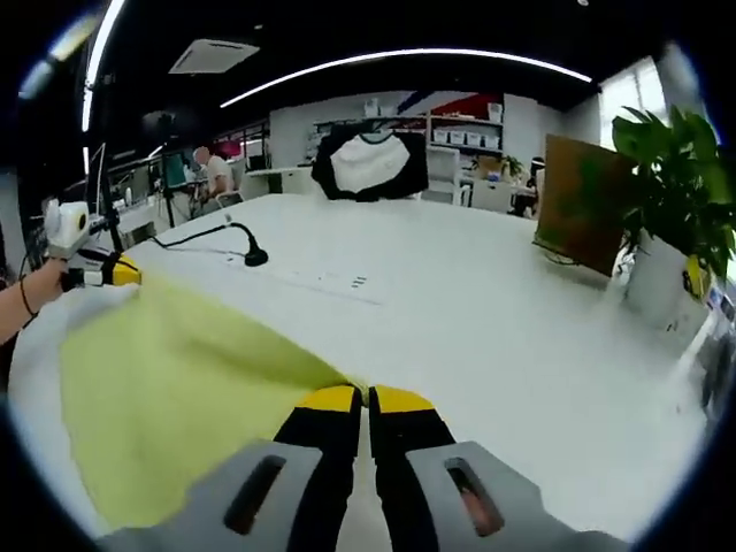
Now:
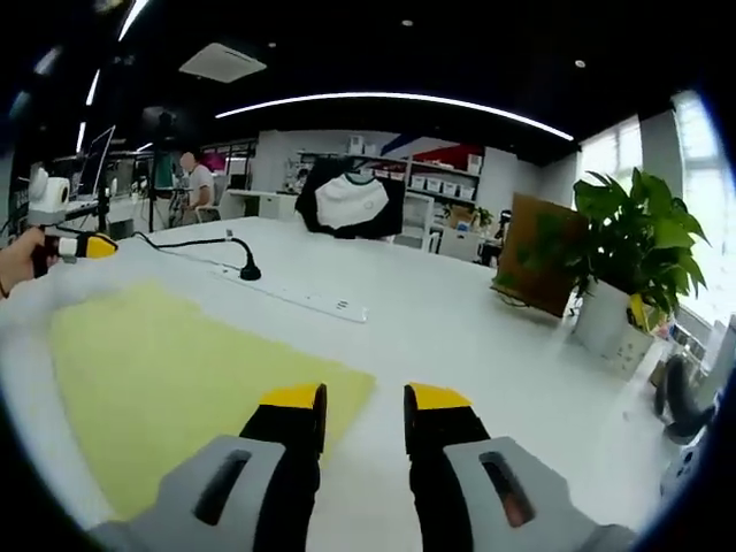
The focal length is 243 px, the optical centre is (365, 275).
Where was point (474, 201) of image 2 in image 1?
[501, 150]
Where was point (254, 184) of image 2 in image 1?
[274, 162]
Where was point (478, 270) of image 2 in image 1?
[517, 224]
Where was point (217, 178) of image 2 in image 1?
[235, 164]
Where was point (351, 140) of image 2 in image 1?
[365, 104]
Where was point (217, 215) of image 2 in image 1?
[239, 199]
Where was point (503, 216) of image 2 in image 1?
[533, 164]
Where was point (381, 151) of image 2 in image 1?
[397, 110]
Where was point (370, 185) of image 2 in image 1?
[388, 143]
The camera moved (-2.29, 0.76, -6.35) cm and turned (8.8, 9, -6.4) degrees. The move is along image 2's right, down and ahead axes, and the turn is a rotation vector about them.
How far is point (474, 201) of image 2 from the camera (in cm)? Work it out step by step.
Same point in image 1: (501, 150)
Lens distortion: too large to triangulate
Depth ~ 425.1 cm
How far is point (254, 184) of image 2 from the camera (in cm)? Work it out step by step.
Same point in image 1: (274, 162)
Lens distortion: too large to triangulate
Depth ~ 574.9 cm
